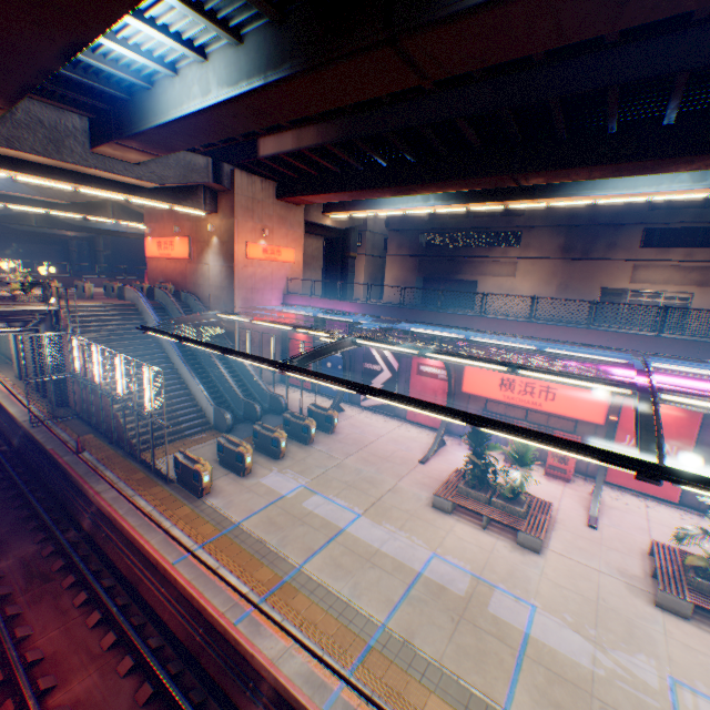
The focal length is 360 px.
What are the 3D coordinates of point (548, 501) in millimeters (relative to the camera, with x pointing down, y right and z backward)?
(5832, 7681, -14086)

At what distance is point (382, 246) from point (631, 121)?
3680cm

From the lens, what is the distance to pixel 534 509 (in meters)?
13.4

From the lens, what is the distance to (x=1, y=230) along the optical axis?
59.4 m

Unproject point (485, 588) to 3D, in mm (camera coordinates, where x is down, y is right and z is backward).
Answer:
(6933, 3870, -10539)

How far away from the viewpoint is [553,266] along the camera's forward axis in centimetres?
3459

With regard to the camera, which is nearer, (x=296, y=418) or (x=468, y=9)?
(x=468, y=9)

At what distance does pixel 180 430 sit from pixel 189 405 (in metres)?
1.78

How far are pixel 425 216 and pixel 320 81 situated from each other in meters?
35.4

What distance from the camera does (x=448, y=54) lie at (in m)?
8.12

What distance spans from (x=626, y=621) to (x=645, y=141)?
54.3 feet

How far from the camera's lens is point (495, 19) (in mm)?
6957

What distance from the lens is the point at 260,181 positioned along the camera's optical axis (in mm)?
24234

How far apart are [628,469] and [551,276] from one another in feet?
115

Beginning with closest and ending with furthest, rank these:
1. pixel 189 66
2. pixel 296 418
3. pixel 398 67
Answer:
pixel 398 67 → pixel 189 66 → pixel 296 418

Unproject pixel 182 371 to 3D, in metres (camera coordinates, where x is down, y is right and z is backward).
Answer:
(0.96, -10.27, -21.12)

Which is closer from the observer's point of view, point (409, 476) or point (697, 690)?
point (697, 690)

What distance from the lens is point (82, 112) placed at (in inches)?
617

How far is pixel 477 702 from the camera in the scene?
7.66 metres

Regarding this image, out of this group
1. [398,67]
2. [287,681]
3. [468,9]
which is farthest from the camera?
[398,67]

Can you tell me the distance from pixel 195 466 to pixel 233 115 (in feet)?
41.8

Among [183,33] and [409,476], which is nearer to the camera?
[183,33]

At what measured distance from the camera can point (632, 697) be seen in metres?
7.93
